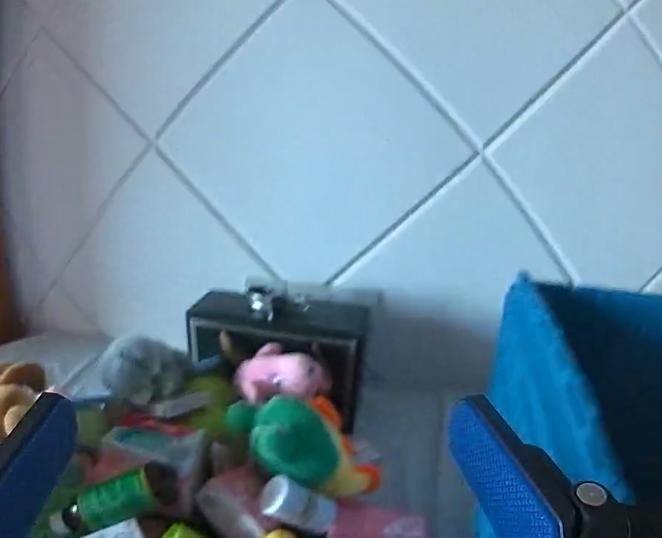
How far does the camera sit from point <475, 197>, in centimeters?
Estimated at 76.2 cm.

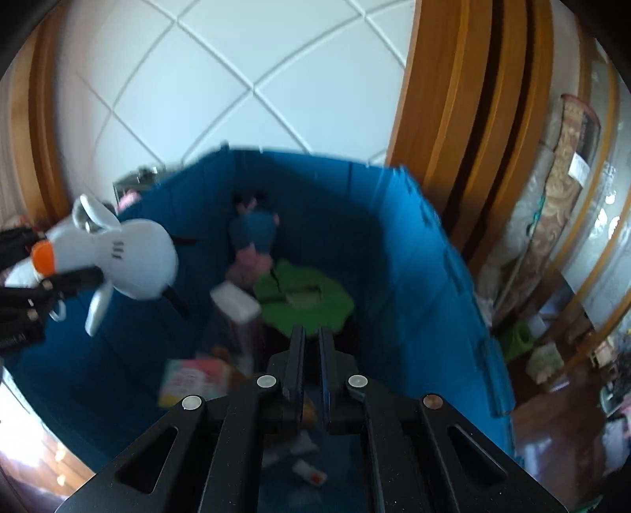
How far does the camera sit from point <251, 276>, in centimeters?
Estimated at 50.0 cm.

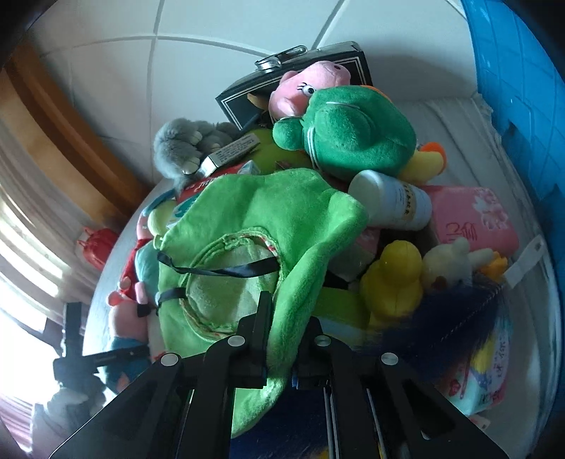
How far does the camera sit from point <393, 121>, in centimeters?
Estimated at 14.6 cm.

